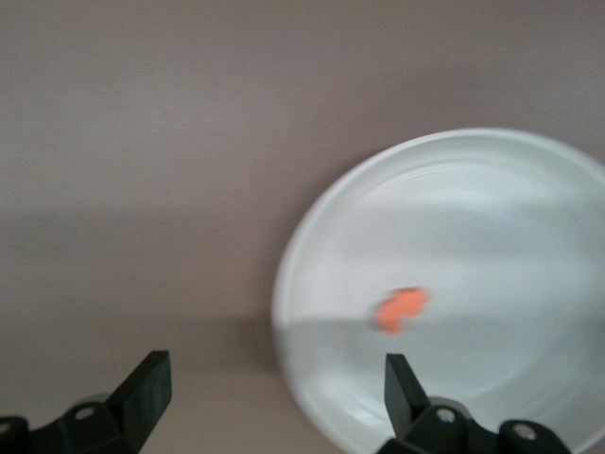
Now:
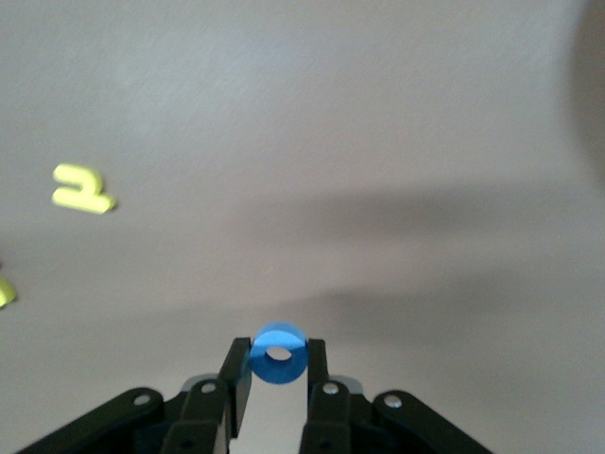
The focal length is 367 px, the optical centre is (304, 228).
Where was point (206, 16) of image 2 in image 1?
out of view
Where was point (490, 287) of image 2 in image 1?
out of view
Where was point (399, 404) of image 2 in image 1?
on the gripper
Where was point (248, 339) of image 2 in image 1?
on the gripper
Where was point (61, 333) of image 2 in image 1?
out of view
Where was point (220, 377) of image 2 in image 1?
on the gripper
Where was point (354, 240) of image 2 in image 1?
hidden
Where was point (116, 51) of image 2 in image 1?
out of view
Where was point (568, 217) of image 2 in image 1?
[262, 435]
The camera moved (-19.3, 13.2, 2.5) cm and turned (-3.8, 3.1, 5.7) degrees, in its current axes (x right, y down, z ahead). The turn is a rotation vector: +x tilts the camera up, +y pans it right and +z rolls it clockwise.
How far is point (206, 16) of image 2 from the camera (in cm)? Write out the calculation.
Match in image 1: out of view, so can't triangulate
Estimated depth ≈ 20.3 cm
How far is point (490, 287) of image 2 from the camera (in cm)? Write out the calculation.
Match in image 1: out of view, so can't triangulate
Estimated depth ≈ 23.7 cm
